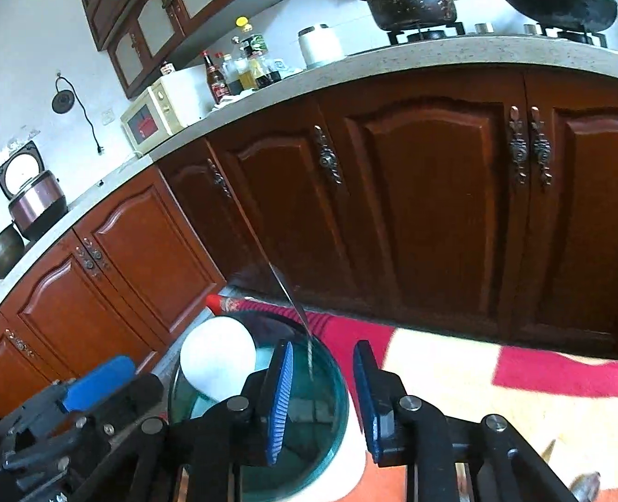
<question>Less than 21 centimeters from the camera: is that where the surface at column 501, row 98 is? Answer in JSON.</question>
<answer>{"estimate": false}</answer>
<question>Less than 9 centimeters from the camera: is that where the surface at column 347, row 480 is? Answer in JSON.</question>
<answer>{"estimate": false}</answer>
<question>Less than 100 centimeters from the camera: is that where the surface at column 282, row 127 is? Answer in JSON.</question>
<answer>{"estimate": true}</answer>
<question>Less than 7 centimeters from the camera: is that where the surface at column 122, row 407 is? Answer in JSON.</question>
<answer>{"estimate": false}</answer>
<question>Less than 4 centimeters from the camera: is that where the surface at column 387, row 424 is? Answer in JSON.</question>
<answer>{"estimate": false}</answer>
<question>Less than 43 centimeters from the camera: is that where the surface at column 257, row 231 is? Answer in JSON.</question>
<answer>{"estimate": false}</answer>
